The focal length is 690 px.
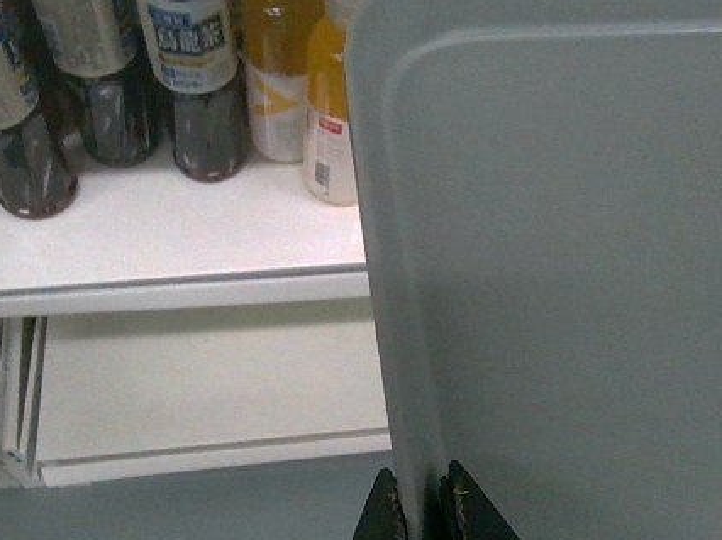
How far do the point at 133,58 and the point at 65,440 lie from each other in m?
0.43

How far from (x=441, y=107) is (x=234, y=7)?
41.2cm

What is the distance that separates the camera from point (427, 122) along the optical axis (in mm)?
143

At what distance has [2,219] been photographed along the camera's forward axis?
574 mm

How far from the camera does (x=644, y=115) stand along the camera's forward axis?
0.15 m

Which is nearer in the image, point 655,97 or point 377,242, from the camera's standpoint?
point 377,242

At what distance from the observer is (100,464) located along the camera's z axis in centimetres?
73.0

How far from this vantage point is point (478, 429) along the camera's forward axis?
10.7 centimetres

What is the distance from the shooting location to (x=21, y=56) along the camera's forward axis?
1.585ft

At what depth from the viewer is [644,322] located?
120 millimetres

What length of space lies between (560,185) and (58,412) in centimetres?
74.7

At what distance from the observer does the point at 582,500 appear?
101 mm

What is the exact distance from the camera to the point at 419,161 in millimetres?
137

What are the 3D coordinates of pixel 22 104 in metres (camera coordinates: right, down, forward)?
(-0.241, -0.117, 0.494)

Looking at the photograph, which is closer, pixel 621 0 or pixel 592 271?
pixel 592 271

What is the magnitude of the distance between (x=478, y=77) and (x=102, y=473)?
721mm

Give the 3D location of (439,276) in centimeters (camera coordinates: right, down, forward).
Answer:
(1.4, 0.1, 12.3)

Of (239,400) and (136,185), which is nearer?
(136,185)

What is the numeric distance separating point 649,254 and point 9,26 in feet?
1.55

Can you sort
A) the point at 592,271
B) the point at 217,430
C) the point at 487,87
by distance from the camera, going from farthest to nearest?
1. the point at 217,430
2. the point at 487,87
3. the point at 592,271

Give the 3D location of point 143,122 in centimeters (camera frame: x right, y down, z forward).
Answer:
(-18.5, -12.4, 58.8)

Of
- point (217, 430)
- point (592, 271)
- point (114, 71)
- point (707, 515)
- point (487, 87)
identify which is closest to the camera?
point (707, 515)

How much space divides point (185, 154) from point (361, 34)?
1.537ft
